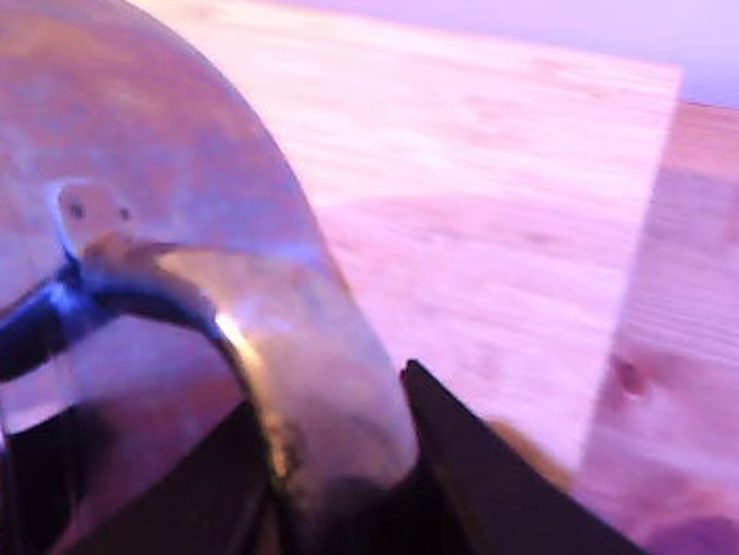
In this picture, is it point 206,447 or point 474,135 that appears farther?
point 474,135

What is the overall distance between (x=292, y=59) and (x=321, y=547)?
11.70 inches

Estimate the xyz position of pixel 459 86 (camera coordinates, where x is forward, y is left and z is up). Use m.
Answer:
(0.344, -0.033, 0.070)

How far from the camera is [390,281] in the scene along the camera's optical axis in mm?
313

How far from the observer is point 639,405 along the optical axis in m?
0.40

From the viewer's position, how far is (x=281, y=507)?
0.299 feet

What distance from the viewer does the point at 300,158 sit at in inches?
13.50

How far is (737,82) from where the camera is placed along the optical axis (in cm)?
47.0

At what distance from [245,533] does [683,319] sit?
14.05 inches

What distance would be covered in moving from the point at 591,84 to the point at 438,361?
4.53 inches

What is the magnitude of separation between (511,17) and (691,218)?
133 mm

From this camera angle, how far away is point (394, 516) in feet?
0.32

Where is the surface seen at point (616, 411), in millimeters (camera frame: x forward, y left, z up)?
(404, -101, -55)

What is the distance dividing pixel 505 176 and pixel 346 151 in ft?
0.19

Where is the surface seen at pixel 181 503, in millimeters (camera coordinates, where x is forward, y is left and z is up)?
(93, 18, -21)

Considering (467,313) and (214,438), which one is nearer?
(214,438)

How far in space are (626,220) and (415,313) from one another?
7.3 cm

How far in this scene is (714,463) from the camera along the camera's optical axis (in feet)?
1.27

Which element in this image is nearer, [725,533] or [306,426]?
[306,426]

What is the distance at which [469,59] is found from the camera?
349 mm

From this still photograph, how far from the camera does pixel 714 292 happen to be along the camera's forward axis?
1.381 feet
